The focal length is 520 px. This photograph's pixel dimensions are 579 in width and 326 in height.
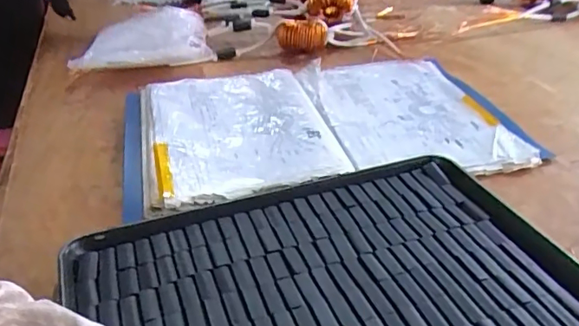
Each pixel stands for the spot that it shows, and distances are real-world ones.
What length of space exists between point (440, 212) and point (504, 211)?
6.3 centimetres

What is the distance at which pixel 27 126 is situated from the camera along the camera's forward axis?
678 millimetres

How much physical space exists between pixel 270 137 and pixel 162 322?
283mm

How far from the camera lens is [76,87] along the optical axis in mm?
788

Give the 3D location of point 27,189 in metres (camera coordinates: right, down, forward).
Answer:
(-0.284, 0.029, 0.561)

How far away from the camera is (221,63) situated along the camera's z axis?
86.9 cm

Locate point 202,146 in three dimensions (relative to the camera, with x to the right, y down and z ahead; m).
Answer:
(-0.101, -0.020, 0.603)

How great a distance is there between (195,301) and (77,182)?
245 millimetres

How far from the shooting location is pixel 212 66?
86.3 cm

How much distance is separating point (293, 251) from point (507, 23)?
27.89 inches

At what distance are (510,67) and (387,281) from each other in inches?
21.94

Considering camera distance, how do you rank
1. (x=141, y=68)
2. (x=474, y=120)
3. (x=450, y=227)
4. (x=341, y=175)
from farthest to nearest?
(x=141, y=68) → (x=474, y=120) → (x=341, y=175) → (x=450, y=227)

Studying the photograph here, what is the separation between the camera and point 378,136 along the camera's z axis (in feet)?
2.085

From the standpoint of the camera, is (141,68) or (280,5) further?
(280,5)

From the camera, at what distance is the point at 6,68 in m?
1.082

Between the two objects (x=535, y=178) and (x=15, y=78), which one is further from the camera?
(x=15, y=78)

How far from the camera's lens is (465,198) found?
20.02 inches

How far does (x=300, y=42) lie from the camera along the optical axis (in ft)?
2.883

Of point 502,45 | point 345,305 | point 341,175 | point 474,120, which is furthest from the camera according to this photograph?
point 502,45

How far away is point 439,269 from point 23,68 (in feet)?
3.113

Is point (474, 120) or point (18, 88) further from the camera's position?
point (18, 88)

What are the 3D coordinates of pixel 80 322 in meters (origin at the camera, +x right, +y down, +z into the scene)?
(-0.123, 0.094, 0.305)

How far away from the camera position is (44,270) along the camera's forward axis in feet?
1.533
